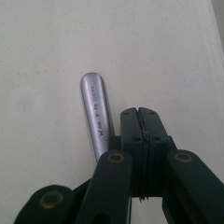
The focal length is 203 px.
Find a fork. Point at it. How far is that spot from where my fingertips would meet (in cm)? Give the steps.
Where the fingertips would meet: pixel (136, 127), depth ≈ 11.2 cm
Fork: pixel (97, 114), depth ≈ 12.3 cm
Ahead = object depth - fingertip depth = 12.3 - 11.2 = 1.1 cm
Right of the fingertips ≈ -2.2 cm
Down from the fingertips ≈ -0.7 cm
Distance = sqrt(ahead^2 + right^2 + down^2) = sqrt(1.1^2 + (-2.2)^2 + (-0.7)^2) = 2.6 cm
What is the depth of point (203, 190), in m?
0.055
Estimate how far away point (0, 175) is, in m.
0.116
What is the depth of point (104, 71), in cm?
12.8
